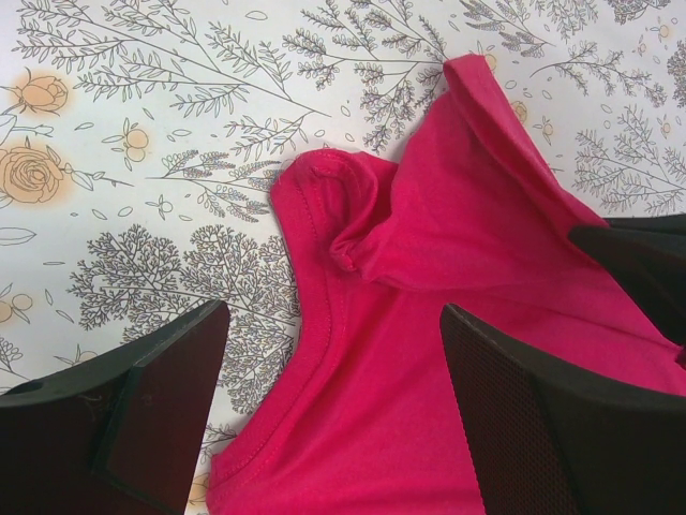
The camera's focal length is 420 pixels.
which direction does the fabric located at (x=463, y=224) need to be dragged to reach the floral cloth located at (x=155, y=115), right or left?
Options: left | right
left
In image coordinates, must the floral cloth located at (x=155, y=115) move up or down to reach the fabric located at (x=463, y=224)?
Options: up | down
down
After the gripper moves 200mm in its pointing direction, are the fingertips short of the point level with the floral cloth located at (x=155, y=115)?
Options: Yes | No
No
